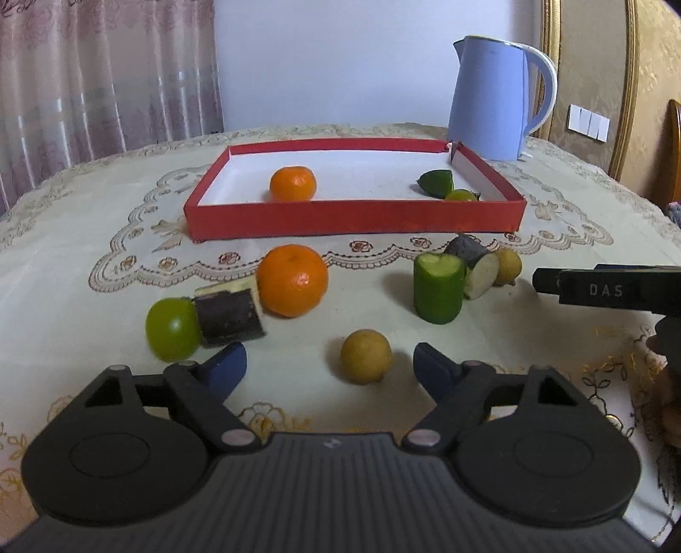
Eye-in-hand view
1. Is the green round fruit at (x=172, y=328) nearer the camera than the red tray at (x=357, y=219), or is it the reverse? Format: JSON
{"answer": "green round fruit"}
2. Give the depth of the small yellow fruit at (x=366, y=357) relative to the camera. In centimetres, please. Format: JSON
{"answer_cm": 14.0}
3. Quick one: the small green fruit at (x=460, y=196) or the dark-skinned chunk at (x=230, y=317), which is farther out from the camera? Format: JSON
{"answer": "small green fruit"}
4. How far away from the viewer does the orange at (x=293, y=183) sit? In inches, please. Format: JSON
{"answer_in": 11.0}
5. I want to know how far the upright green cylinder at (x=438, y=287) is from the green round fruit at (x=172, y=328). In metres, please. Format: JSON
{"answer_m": 0.145}
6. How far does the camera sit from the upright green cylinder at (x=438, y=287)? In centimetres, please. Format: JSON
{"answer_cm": 17.3}
